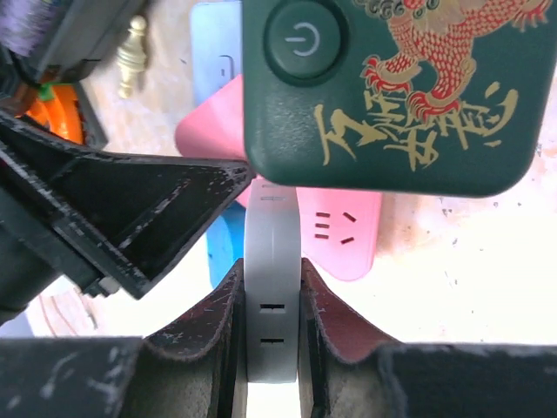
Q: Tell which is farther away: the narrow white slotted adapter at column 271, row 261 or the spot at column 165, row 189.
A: spot at column 165, row 189
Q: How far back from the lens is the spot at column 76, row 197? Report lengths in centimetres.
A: 16
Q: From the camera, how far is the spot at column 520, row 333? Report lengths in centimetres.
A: 19
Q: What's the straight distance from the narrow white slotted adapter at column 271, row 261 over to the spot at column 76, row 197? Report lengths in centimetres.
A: 10
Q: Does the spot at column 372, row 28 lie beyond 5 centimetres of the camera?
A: Yep
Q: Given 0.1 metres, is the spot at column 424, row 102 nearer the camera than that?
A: Yep
